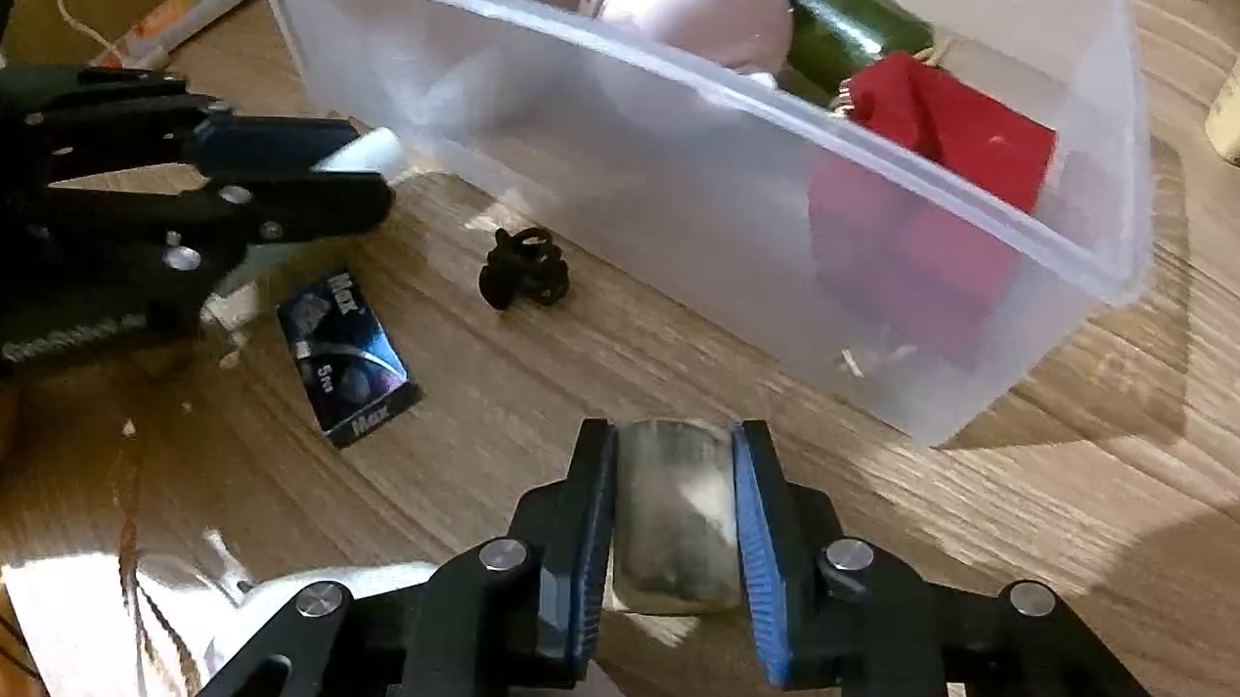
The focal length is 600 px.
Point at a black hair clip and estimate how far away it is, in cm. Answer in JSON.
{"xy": [527, 269], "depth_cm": 14.9}
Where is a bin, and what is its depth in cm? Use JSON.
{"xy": [1021, 269], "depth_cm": 8.0}
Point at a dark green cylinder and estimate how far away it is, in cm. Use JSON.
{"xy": [850, 29], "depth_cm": 17.6}
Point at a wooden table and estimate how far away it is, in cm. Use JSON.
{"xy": [1119, 572], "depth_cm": 10.8}
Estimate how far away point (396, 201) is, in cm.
18.0
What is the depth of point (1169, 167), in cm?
20.0
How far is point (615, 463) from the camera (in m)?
0.112
